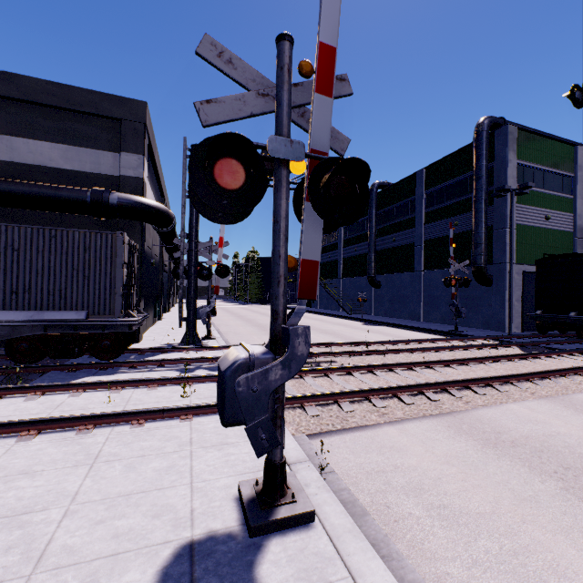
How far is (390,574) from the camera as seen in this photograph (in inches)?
95.9

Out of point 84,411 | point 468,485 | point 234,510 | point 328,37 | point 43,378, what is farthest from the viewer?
point 43,378

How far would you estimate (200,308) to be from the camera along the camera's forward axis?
14.4m

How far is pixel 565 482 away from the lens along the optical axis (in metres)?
4.19

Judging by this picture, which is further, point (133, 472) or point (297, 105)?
point (133, 472)

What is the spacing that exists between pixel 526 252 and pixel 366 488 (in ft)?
82.1

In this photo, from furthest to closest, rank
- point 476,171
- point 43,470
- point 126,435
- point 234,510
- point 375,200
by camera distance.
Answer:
point 375,200 → point 476,171 → point 126,435 → point 43,470 → point 234,510

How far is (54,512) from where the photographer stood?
3.06 m

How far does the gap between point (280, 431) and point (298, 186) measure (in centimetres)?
284

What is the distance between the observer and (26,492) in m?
3.35

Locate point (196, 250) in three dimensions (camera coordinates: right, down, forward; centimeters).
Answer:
(-420, -183, 1286)

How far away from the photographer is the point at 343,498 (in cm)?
365

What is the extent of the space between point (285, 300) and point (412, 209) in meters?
31.0

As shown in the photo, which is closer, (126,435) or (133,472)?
(133,472)

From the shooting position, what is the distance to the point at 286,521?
2910 mm

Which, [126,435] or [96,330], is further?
[96,330]

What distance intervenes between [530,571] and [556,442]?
3642 mm

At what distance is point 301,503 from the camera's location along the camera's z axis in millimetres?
3094

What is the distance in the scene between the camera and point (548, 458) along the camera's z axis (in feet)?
15.8

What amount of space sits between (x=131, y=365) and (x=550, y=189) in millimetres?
30723

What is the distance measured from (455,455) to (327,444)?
211cm

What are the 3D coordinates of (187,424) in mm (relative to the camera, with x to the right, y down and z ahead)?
(-1842, 2357, 5148)

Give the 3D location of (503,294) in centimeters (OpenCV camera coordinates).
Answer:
(1518, 23, 2089)
